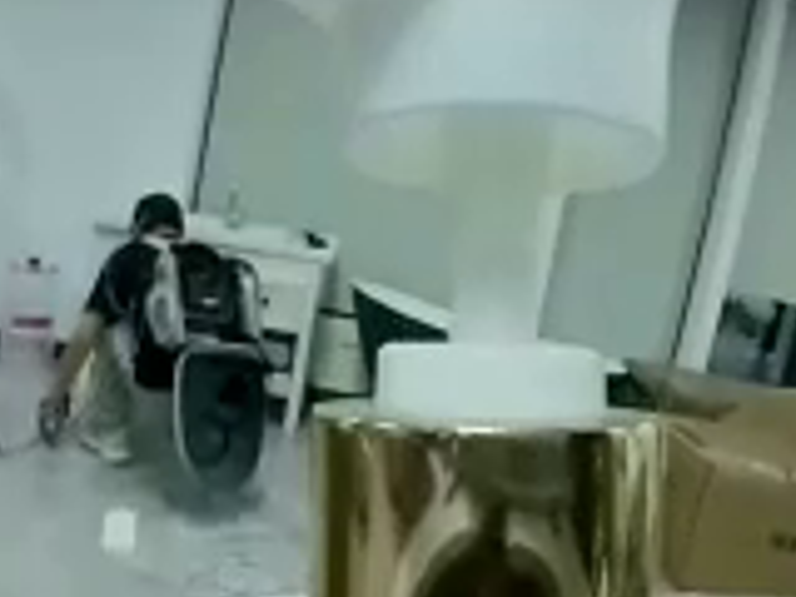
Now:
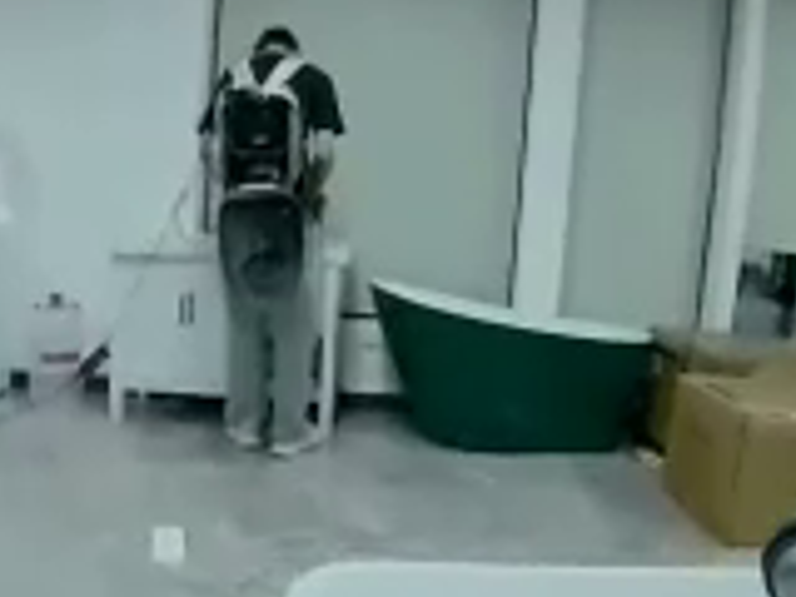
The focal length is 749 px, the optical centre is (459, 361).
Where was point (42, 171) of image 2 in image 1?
[35, 133]
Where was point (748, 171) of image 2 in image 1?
[742, 213]
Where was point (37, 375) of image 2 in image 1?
[7, 337]
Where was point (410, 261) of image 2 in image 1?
[393, 266]
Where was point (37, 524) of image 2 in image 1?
out of view
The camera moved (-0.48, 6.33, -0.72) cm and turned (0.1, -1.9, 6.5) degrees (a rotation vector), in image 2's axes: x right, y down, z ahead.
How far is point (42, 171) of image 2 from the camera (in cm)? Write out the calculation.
In image 1: (35, 133)
Lens distortion: too large to triangulate
Depth ≈ 325.8 cm
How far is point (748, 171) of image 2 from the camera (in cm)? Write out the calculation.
In image 1: (742, 213)
Lens distortion: too large to triangulate
Depth ≈ 356.7 cm
